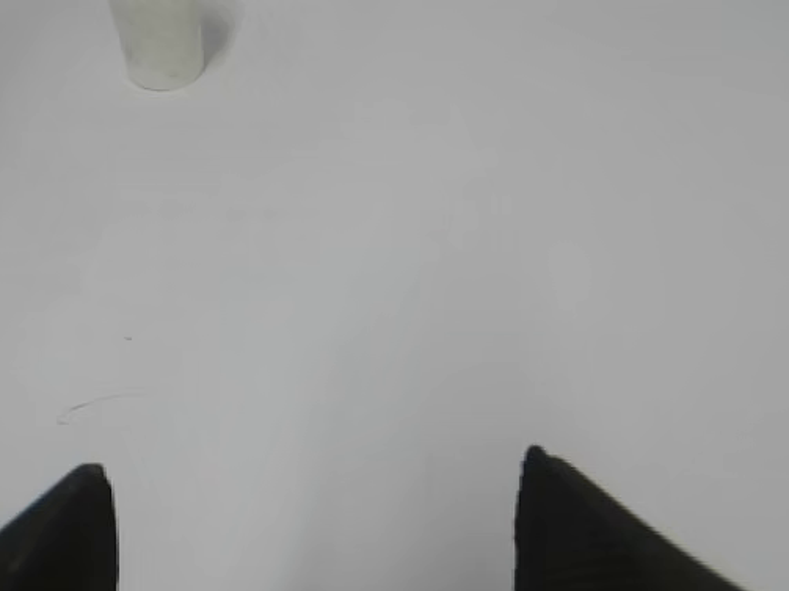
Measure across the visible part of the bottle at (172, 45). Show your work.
Real span ≈ 5.3 cm
Edges: (121, 45), (201, 45)
Apparent span = 201 − 121 = 80 px
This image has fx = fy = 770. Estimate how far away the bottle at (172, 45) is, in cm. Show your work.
Depth = focal length × real span / apparent span = 770 × 5.3 / 80 = 51.0 cm
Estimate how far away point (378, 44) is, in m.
0.56
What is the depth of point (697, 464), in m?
0.36
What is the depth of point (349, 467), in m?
0.36
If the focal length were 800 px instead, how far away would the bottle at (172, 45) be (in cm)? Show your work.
Depth = focal length × real span / apparent span = 800 × 5.3 / 80 = 53.0 cm
